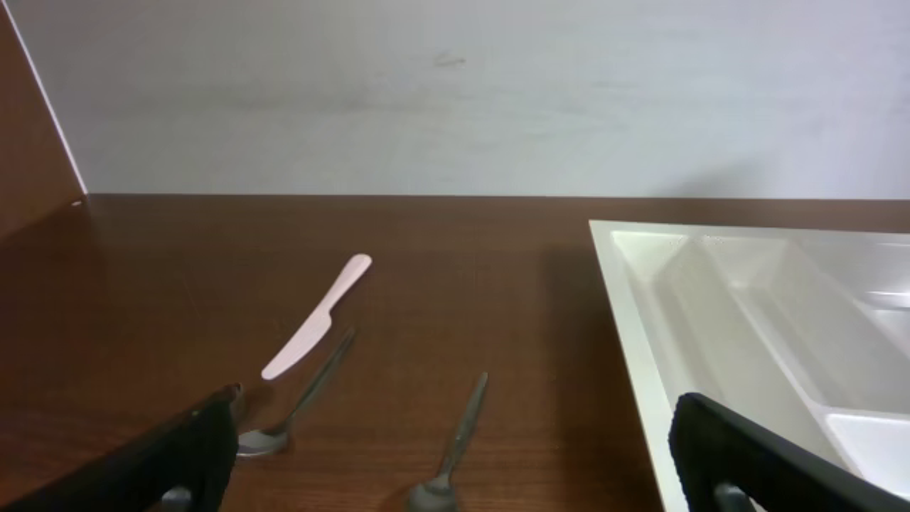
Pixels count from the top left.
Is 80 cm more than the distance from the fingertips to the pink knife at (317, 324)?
yes
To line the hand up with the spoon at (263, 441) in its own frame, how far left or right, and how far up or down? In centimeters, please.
11.8 cm to the left, 15.2 cm down
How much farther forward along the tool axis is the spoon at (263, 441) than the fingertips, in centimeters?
roughly 13.1 cm
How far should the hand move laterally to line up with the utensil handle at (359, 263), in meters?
0.097 m to the left
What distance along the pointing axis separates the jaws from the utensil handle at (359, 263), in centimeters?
roughly 33.8 cm
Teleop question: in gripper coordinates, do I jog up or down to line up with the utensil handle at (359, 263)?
down
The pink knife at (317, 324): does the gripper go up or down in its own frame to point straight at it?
down
